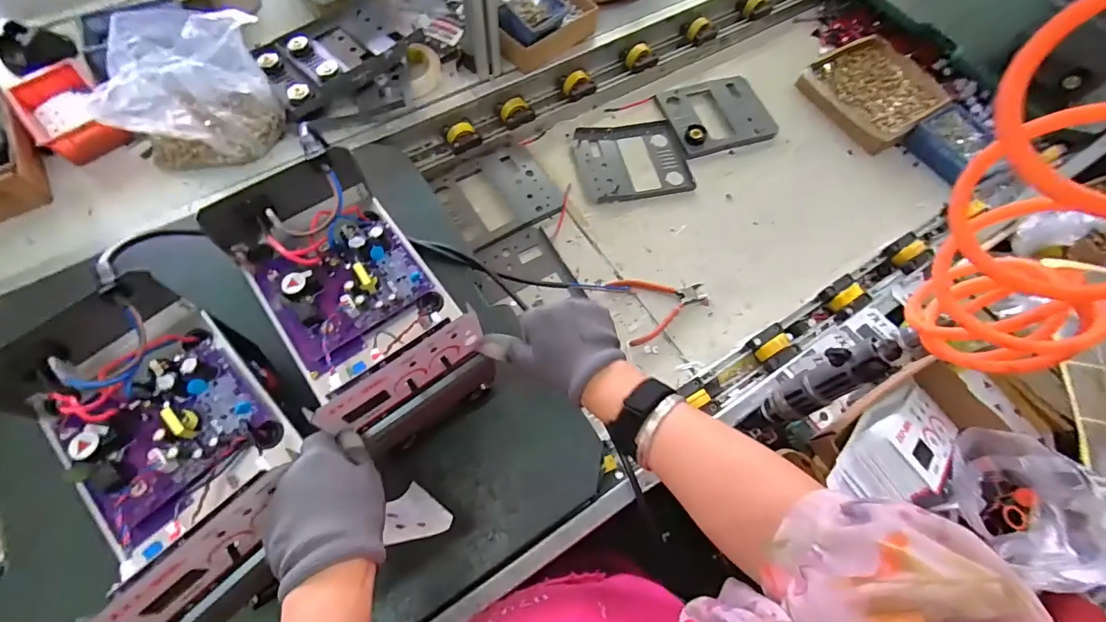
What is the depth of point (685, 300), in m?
0.707
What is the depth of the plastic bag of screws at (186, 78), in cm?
61.2
